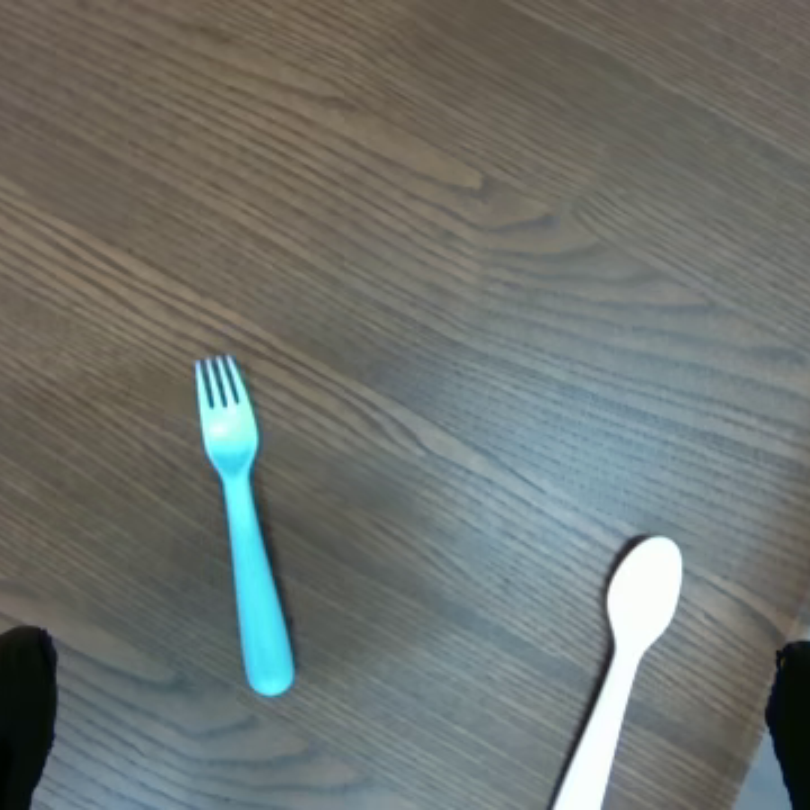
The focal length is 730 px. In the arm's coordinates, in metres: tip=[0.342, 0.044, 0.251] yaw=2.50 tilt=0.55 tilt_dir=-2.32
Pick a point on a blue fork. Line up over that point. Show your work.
Blue fork: pixel (223, 403)
Spot straight below the gripper: (380, 526)
Error right in the picture ~ -0.075 m
Error up in the picture ~ 0.057 m
Picture right, in the arm's axes = (cos(yaw), sin(yaw)) = (cos(2.50), sin(2.50)) = (-0.801, 0.598)
Picture up, in the arm's axes = (-sin(yaw), cos(yaw)) = (-0.598, -0.801)
Move = error right * picture right + error up * picture up = -0.075 * (-0.801, 0.598) + 0.057 * (-0.598, -0.801) = (0.026, -0.091) m
Target = tip + move = (0.342, 0.044) + (0.026, -0.091) = (0.368, -0.047) m
Distance to move = sqrt(0.026**2 + (-0.091)**2) = 0.095 m
Already lined up (within 0.02 m)? 0.095 >= 0.02, so no
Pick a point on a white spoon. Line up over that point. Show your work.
White spoon: pixel (644, 588)
Spot straight below the gripper: (380, 526)
Error right in the picture ~ 0.125 m
Error up in the picture ~ -0.027 m
Picture right, in the arm's axes = (cos(yaw), sin(yaw)) = (cos(2.50), sin(2.50)) = (-0.801, 0.598)
Picture up, in the arm's axes = (-sin(yaw), cos(yaw)) = (-0.598, -0.801)
Move = error right * picture right + error up * picture up = 0.125 * (-0.801, 0.598) + (-0.027) * (-0.598, -0.801) = (-0.084, 0.096) m
Target = tip + move = (0.342, 0.044) + (-0.084, 0.096) = (0.258, 0.140) m
Distance to move = sqrt((-0.084)**2 + 0.096**2) = 0.128 m
Already lined up (within 0.02 m)? 0.128 >= 0.02, so no
